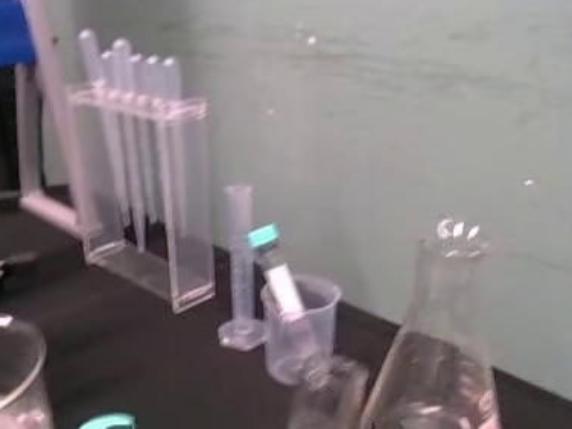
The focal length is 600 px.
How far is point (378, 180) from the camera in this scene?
2.723ft

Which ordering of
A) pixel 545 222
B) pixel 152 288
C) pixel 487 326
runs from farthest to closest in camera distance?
pixel 487 326
pixel 545 222
pixel 152 288

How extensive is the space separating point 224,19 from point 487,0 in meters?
0.435

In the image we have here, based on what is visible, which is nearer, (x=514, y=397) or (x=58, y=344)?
(x=514, y=397)

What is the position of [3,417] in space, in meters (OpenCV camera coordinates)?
(-0.125, 0.090, 0.250)

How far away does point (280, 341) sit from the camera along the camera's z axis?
17.24 inches

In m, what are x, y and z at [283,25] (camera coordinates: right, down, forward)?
(-0.005, -0.272, 0.874)

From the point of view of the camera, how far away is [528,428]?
408mm

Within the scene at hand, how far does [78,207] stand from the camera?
2.242ft

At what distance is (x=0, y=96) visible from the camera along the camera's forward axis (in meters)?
0.892

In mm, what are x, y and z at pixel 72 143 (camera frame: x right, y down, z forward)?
(-245, -81, 666)

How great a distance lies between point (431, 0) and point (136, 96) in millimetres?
372

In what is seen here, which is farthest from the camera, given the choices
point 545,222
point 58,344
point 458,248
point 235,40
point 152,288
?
point 235,40

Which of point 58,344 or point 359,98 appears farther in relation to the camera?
point 359,98

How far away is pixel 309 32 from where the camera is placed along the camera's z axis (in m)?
0.843

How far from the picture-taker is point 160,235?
0.676 m

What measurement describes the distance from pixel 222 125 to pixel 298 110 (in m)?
0.182

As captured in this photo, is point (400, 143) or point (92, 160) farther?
point (400, 143)

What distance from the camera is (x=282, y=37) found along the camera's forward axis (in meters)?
0.882

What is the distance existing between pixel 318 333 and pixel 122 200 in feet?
0.968

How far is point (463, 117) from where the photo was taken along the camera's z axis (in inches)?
28.32

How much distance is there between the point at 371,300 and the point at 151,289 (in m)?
0.414

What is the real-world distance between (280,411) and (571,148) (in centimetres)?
42.3
